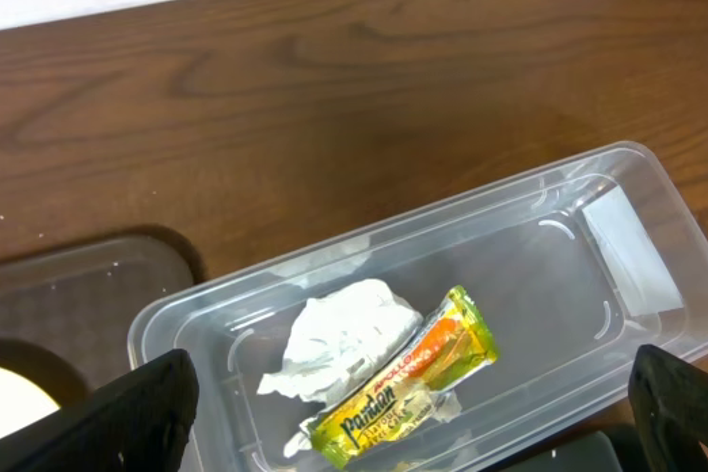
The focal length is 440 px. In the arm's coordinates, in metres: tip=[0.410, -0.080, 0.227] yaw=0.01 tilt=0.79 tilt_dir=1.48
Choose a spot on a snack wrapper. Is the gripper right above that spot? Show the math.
Snack wrapper: pixel (402, 383)
Where the gripper would land: (374, 388)
Offset right in the picture ≈ 0.017 m
Offset up in the picture ≈ 0.003 m
Picture right, in the arm's axes = (cos(yaw), sin(yaw)) = (cos(0.01), sin(0.01)) = (1.000, 0.010)
Picture up, in the arm's axes = (-sin(yaw), cos(yaw)) = (-0.010, 1.000)
Move = offset right × picture right + offset up × picture up = 0.017 × (1.000, 0.010) + 0.003 × (-0.010, 1.000) = (0.017, 0.003) m
New position = tip + move = (0.410, -0.080) + (0.017, 0.003) = (0.427, -0.077) m
Length of the move = √(0.017² + 0.003²) = 0.017 m
Lined up (within 0.02 m)? 0.017 < 0.02, so yes
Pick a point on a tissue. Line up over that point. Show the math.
Tissue: pixel (342, 338)
Where the gripper would land: (374, 388)
Offset right in the picture ≈ -0.022 m
Offset up in the picture ≈ 0.031 m
Picture right, in the arm's axes = (cos(yaw), sin(yaw)) = (cos(0.01), sin(0.01)) = (1.000, 0.010)
Picture up, in the arm's axes = (-sin(yaw), cos(yaw)) = (-0.010, 1.000)
Move = offset right × picture right + offset up × picture up = -0.022 × (1.000, 0.010) + 0.031 × (-0.010, 1.000) = (-0.022, 0.031) m
New position = tip + move = (0.410, -0.080) + (-0.022, 0.031) = (0.388, -0.049) m
Length of the move = √((-0.022)² + 0.031²) = 0.038 m
Already lined up (within 0.02 m)? 0.038 ≥ 0.02, so no
